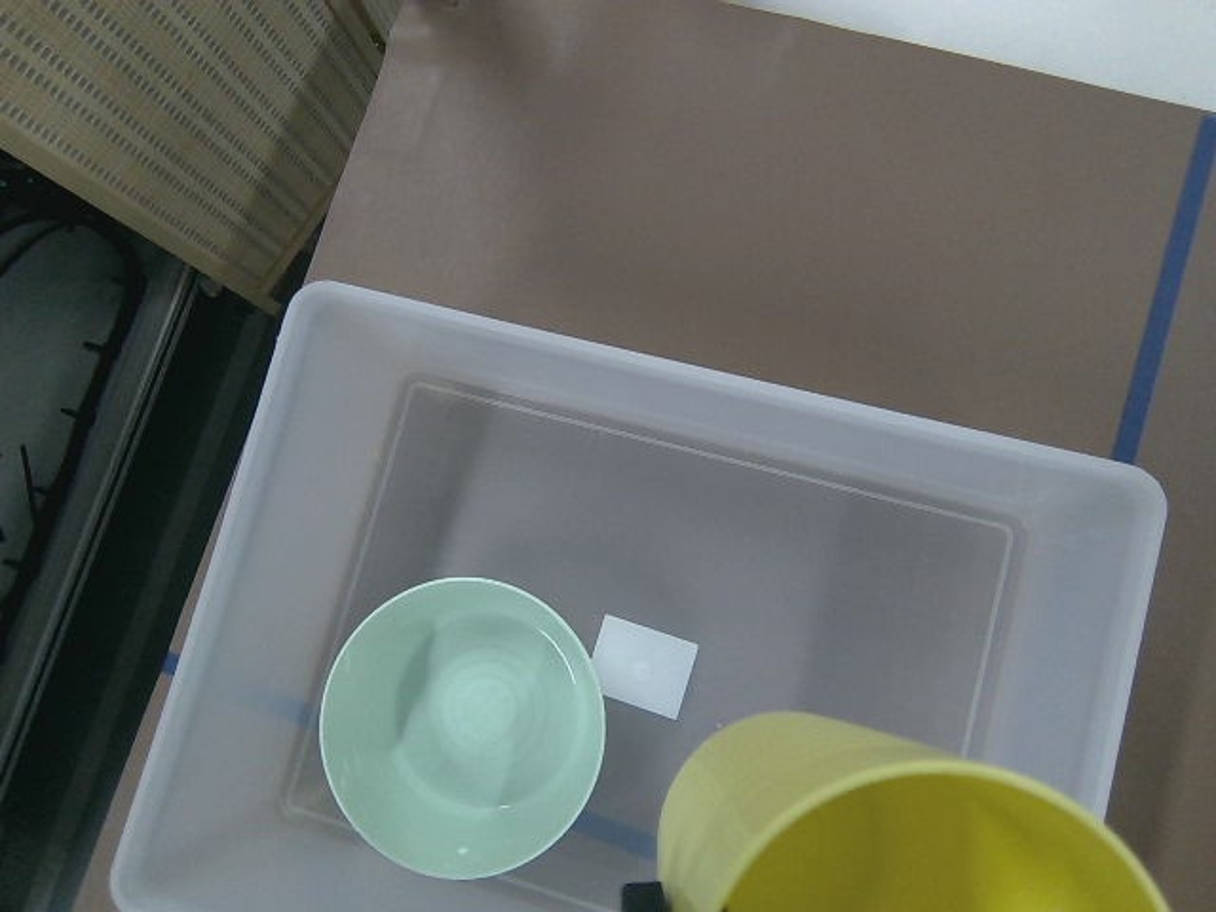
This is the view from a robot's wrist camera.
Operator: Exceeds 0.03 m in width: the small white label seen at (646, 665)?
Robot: Yes.
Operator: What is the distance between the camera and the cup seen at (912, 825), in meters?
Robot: 0.201 m.
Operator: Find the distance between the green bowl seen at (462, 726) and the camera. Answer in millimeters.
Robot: 405 mm.
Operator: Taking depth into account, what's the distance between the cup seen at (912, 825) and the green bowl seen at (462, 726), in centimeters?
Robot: 24.8 cm.
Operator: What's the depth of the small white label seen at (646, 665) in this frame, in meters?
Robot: 0.402 m.
